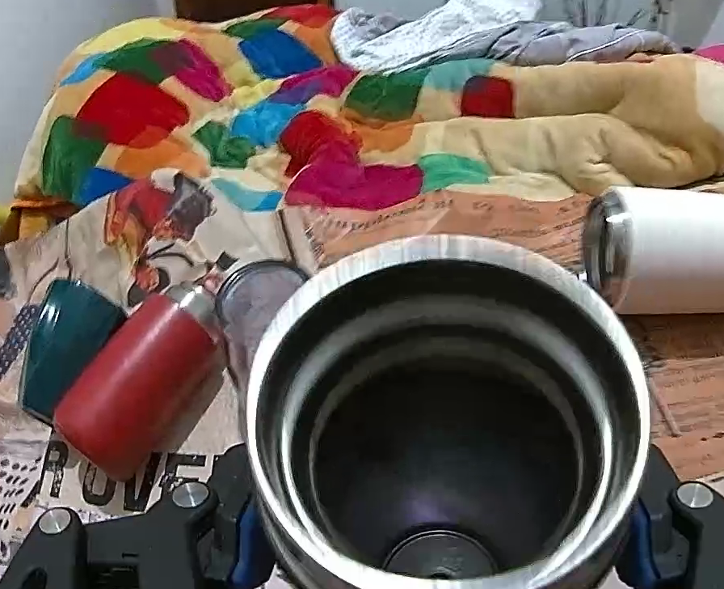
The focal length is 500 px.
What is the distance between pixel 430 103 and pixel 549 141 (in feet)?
0.663

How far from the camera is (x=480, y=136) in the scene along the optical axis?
0.634 metres

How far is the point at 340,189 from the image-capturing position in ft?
1.886

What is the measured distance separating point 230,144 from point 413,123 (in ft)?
0.911

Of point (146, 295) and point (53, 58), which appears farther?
point (53, 58)

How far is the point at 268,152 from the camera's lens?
70.3cm

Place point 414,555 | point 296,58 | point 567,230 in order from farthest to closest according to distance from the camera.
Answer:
point 296,58 → point 567,230 → point 414,555

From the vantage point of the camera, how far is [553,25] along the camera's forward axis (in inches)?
28.11

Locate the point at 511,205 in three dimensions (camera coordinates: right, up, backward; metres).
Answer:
(0.162, 0.098, -0.521)

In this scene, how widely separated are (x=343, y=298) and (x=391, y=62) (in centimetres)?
82.1

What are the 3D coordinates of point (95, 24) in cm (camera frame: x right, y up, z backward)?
(-124.3, 115.0, -174.6)

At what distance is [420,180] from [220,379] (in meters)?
0.377

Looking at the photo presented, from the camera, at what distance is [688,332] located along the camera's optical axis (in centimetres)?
29.3

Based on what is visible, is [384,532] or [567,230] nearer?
[384,532]

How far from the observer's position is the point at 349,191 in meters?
0.577

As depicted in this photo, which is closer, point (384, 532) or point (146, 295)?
point (384, 532)

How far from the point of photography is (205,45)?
81.8 cm

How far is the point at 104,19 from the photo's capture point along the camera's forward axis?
180.6 cm

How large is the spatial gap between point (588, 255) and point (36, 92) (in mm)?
1881

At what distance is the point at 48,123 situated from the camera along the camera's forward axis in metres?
0.666

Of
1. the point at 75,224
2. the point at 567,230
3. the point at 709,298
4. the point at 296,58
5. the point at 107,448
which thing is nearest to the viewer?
the point at 107,448

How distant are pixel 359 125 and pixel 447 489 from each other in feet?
2.177

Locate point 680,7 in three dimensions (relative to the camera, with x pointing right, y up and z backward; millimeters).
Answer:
(1375, 1293, -1606)
